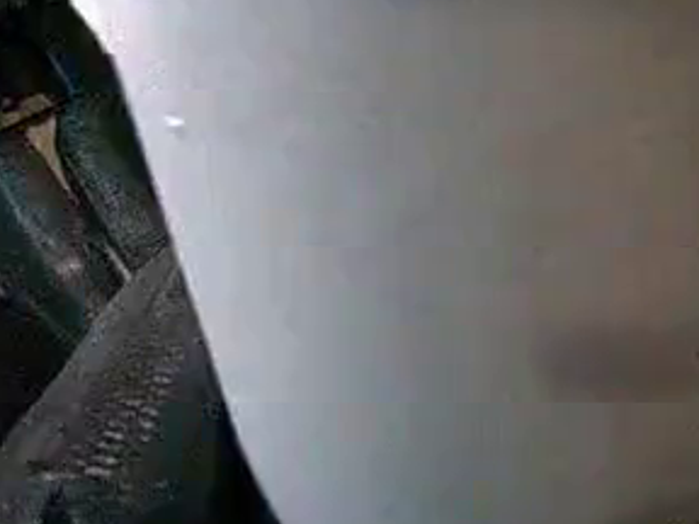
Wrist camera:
Between the spot at pixel (32, 231) and the tube @ (457, 76), the one more in the foreground is the tube @ (457, 76).
The spot at pixel (372, 221) sits 2.1 in from the camera.
The distance from the camera to the spot at pixel (78, 428) is 2.8 in.
